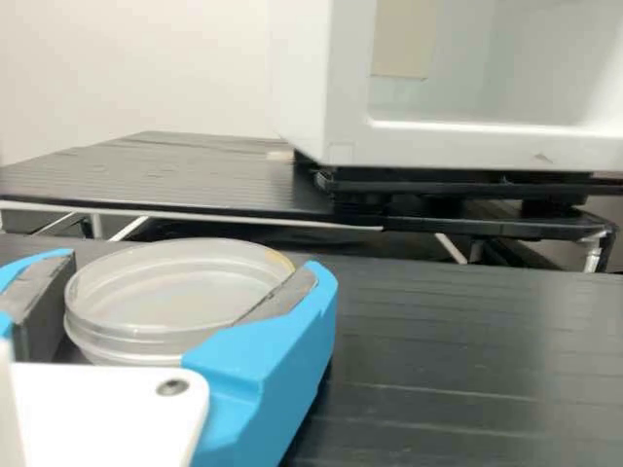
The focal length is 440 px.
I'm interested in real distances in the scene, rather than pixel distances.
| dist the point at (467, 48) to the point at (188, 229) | 46 cm |
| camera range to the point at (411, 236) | 42 cm |
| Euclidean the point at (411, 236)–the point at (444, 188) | 6 cm |
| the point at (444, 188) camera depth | 39 cm |
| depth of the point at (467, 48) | 61 cm |
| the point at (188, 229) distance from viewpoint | 41 cm |
